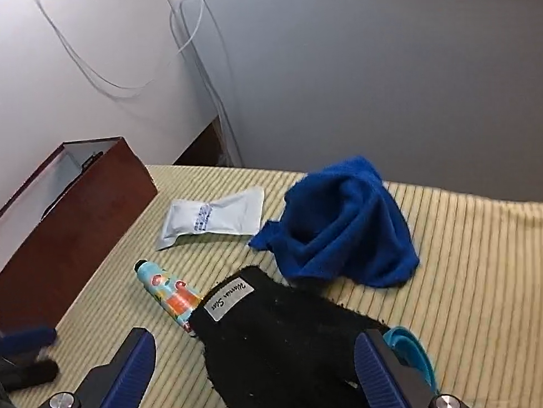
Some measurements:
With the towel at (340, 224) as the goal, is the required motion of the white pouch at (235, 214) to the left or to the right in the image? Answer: right
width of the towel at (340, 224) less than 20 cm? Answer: yep
